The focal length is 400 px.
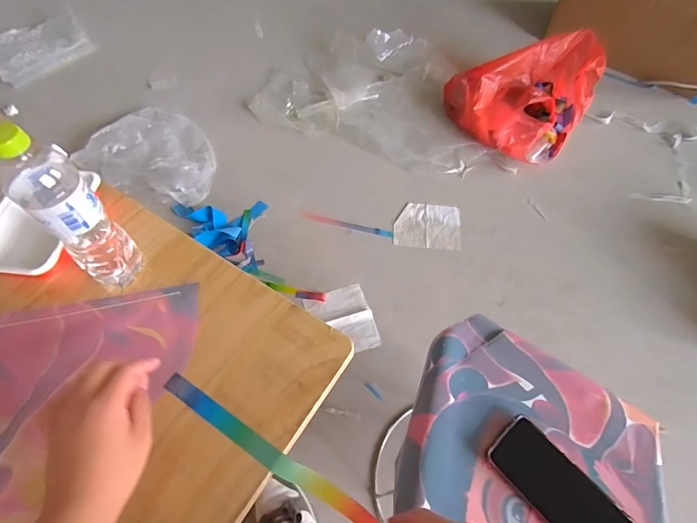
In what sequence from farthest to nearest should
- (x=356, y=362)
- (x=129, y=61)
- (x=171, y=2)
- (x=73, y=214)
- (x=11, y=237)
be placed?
(x=171, y=2) > (x=129, y=61) > (x=356, y=362) > (x=11, y=237) > (x=73, y=214)

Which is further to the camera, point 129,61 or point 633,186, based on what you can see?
point 129,61

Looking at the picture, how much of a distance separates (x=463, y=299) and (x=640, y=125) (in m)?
1.003

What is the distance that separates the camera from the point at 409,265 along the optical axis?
1102mm

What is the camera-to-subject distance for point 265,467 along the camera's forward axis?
40.8 cm

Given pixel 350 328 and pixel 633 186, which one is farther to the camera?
pixel 633 186

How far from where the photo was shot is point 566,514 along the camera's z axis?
1.671ft

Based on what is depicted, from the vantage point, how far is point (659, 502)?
0.473 meters

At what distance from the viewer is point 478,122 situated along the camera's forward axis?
4.338ft

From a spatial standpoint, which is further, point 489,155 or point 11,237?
point 489,155

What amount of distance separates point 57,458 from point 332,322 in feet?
2.310

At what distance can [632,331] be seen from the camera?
3.321ft

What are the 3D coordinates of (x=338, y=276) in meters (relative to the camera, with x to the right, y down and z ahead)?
(-0.027, 0.041, 1.085)

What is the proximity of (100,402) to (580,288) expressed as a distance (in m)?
1.129

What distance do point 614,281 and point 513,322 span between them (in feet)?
1.275

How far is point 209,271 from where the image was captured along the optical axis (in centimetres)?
51.7

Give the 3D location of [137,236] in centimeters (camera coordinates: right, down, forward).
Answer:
(-28.4, -3.4, 53.9)

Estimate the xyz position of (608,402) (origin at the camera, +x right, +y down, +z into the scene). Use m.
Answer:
(0.351, 0.190, 0.540)

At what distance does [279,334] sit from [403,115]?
1120 millimetres

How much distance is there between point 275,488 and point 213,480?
44.3 centimetres

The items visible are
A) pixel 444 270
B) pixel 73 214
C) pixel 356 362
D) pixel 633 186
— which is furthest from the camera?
pixel 633 186

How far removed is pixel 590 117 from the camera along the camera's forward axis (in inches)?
56.20

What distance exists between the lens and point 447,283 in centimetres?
107.1
